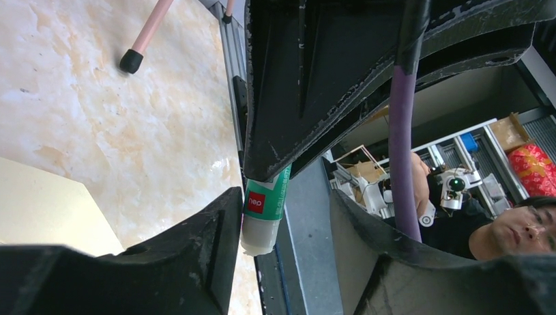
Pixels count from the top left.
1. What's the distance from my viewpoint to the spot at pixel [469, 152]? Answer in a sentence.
The depth is 3.36 m.
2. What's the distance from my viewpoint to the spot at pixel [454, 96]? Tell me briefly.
Estimated at 3.55 m.
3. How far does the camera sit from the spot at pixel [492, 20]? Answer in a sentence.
It's roughly 0.09 m from the lens.
